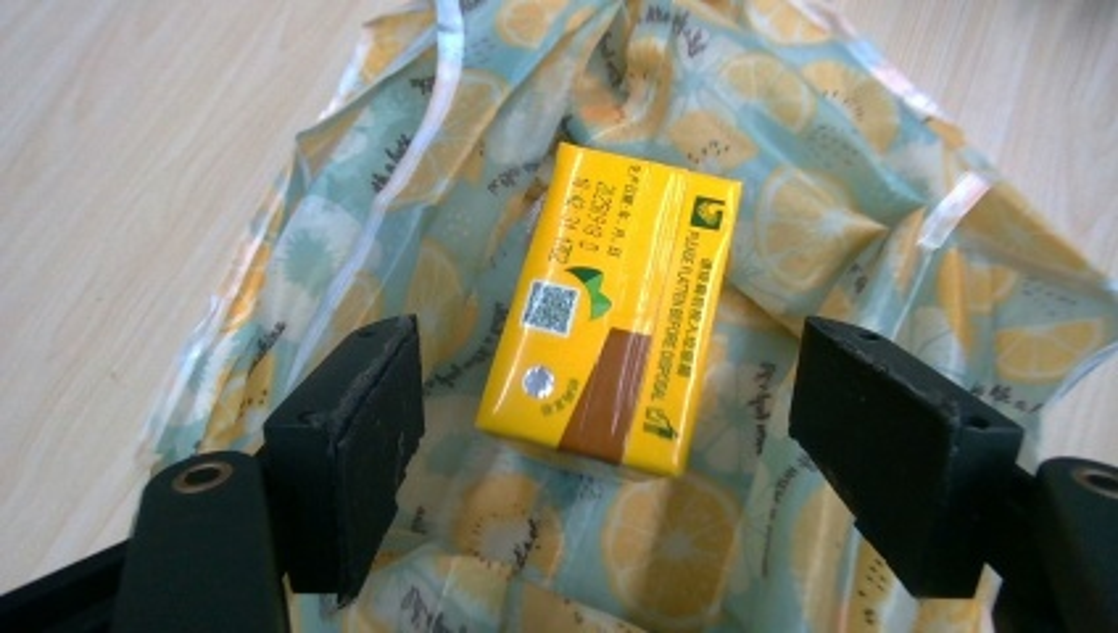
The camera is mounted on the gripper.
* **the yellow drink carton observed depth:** 4.2 inches
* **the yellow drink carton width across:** 1.5 inches
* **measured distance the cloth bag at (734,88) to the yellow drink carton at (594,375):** 5.1 inches
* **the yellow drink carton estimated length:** 2.4 inches
